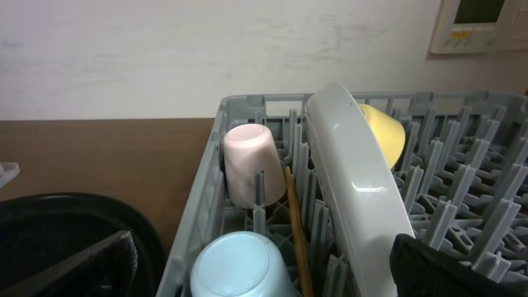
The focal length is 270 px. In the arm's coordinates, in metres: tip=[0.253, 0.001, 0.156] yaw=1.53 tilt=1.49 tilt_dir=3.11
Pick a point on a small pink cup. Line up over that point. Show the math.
Small pink cup: pixel (250, 151)
Spot straight below the gripper: below the image
Offset right in the image ~ -0.016 m
Offset up in the image ~ 0.192 m
Image right, in the arm's axes = (cos(yaw), sin(yaw)) = (cos(1.53), sin(1.53)) = (0.041, 0.999)
Image up, in the arm's axes = (-sin(yaw), cos(yaw)) = (-0.999, 0.041)
Move = offset right * image right + offset up * image up = -0.016 * (0.041, 0.999) + 0.192 * (-0.999, 0.041) = (-0.192, -0.008) m
Goal = tip + move = (0.253, 0.001) + (-0.192, -0.008) = (0.061, -0.007) m
Length of the move = sqrt((-0.192)**2 + (-0.008)**2) = 0.192 m
Lined up to begin with (within 0.02 m)? 0.192 >= 0.02, so no
